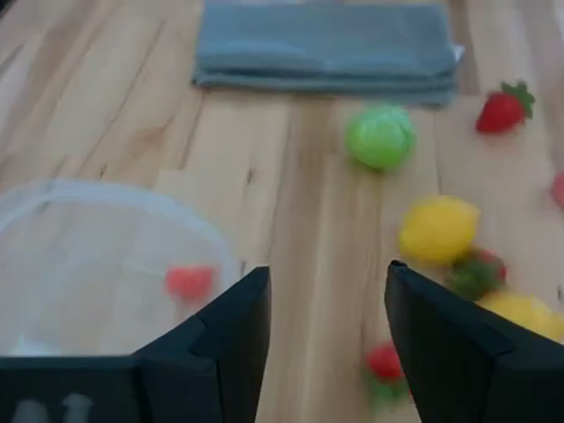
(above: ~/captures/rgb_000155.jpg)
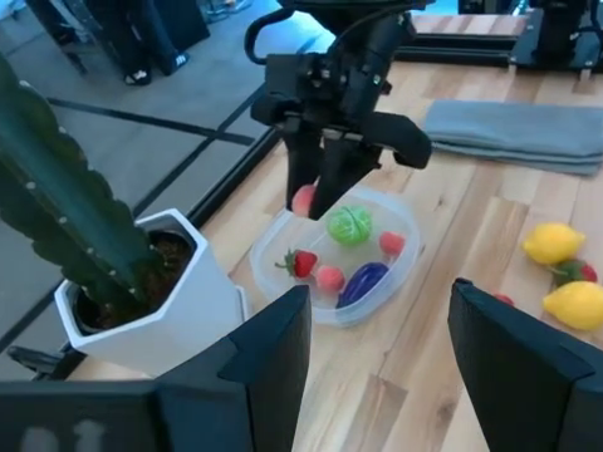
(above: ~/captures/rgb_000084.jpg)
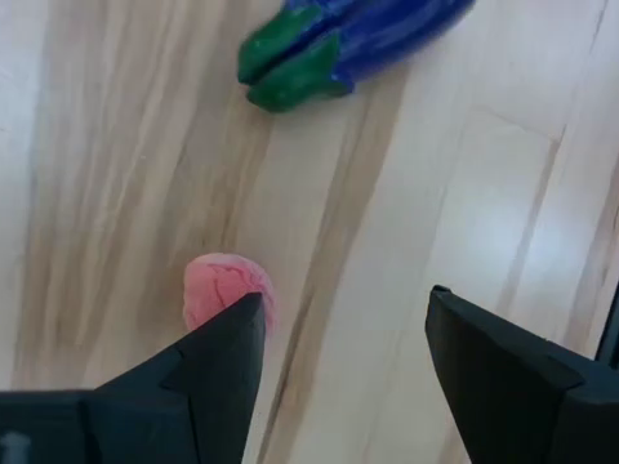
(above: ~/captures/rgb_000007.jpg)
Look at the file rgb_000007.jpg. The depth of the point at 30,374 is one hundred sixteen millimetres.
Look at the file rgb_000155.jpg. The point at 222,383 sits sixty millimetres from the camera.
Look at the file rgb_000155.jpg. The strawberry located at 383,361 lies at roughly two hundred six millimetres from the camera.
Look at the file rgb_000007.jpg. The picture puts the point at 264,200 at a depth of one hundred thirty-one millimetres.
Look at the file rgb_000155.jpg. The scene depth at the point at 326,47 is three hundred fifty-four millimetres.
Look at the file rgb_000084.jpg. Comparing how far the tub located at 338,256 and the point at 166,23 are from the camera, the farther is the point at 166,23.
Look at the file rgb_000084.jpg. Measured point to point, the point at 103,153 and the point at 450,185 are two thousand six hundred fifty-nine millimetres apart.
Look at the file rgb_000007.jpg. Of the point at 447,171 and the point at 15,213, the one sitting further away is the point at 447,171.
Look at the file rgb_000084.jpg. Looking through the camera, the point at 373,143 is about three hundred twenty millimetres away.
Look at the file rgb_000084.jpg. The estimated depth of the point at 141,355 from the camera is three hundred sixty-one millimetres.
